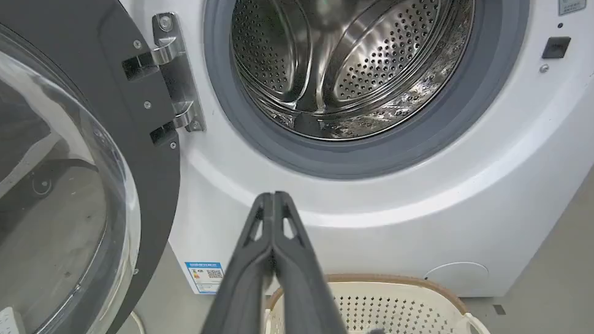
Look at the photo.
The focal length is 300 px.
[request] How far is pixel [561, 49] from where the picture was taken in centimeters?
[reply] Pixel [561, 49] has a depth from the camera of 32.8 cm.
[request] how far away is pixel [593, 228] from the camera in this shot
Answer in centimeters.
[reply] The picture puts pixel [593, 228] at a depth of 72.4 cm.
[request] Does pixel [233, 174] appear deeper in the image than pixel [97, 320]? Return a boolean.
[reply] true
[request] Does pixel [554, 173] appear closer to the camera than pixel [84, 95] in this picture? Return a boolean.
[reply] false
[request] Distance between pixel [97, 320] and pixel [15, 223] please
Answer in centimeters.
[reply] Straight-line distance, pixel [97, 320] to pixel [15, 223]: 11.3 cm.
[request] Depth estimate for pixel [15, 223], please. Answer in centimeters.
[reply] The camera is separated from pixel [15, 223] by 23.2 cm.
